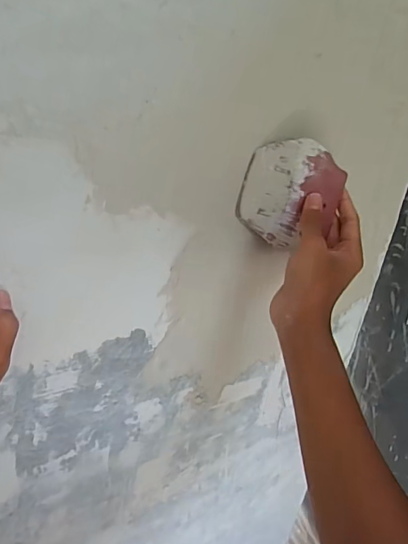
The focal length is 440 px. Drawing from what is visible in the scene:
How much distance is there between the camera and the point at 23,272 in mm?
339

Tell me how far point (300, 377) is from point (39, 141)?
27.4 centimetres

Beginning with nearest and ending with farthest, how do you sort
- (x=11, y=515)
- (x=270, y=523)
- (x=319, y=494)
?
(x=319, y=494) < (x=11, y=515) < (x=270, y=523)

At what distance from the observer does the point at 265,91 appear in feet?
1.265

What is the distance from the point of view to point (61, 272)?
1.174 ft

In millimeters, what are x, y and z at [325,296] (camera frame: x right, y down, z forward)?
(106, 22, 380)

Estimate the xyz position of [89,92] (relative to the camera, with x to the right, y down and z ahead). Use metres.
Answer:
(-0.080, -0.126, 0.312)

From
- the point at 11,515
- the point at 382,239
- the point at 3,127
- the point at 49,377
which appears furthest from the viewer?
the point at 382,239

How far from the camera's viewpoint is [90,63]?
0.996 feet

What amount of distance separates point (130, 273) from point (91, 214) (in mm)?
69

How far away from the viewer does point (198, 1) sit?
0.323 metres

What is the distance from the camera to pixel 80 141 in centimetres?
32.3

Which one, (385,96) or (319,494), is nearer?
(319,494)

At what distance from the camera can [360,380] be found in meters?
0.800

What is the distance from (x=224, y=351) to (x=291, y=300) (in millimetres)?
142

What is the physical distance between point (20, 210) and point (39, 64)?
9.9cm

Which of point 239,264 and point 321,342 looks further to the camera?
point 239,264

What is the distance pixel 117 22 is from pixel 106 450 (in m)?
0.400

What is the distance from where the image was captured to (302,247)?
1.262 ft

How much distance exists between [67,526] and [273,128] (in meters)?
0.479

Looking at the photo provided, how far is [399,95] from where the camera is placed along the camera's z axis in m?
0.458

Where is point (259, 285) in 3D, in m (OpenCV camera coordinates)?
(0.060, 0.015, 0.468)
